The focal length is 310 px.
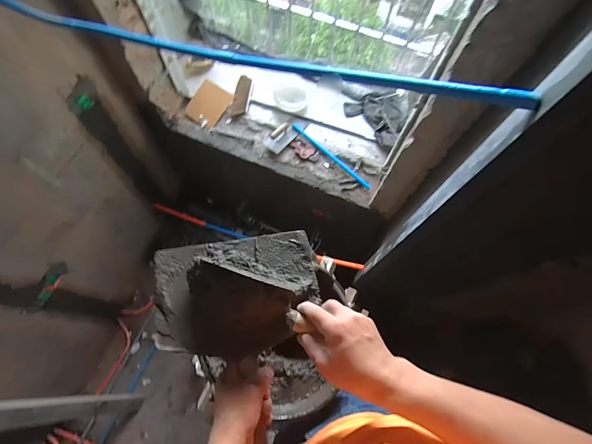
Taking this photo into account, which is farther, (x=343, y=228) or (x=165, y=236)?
(x=165, y=236)

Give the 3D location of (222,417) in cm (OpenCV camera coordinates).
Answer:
(-9.2, 24.4, 38.3)

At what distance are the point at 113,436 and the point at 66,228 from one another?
1327mm

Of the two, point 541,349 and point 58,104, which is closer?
point 541,349

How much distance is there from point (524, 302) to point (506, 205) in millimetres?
293

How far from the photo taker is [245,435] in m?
0.377

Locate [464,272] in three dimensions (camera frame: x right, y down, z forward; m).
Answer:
(0.608, 0.182, 1.108)

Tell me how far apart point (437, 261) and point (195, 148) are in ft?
4.943

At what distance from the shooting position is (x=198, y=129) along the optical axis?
65.83 inches

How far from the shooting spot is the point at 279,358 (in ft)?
1.964

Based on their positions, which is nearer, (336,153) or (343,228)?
(336,153)

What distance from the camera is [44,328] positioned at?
1592 mm

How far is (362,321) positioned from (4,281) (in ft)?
5.271

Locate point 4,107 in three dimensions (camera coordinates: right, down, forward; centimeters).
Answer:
(-100.9, -39.8, 106.6)

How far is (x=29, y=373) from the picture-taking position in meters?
1.593

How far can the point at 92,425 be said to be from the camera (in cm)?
191.4

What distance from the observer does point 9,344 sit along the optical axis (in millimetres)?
1435

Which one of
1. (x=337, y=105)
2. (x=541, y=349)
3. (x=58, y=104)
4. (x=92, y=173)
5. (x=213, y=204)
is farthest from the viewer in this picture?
(x=213, y=204)

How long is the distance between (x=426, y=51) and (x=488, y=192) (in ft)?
2.675

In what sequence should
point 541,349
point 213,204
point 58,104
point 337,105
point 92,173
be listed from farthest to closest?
point 213,204
point 337,105
point 92,173
point 58,104
point 541,349

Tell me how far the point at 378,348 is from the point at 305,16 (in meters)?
1.696

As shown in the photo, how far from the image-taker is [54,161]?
131.5cm

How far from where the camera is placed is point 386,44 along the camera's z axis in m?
1.488
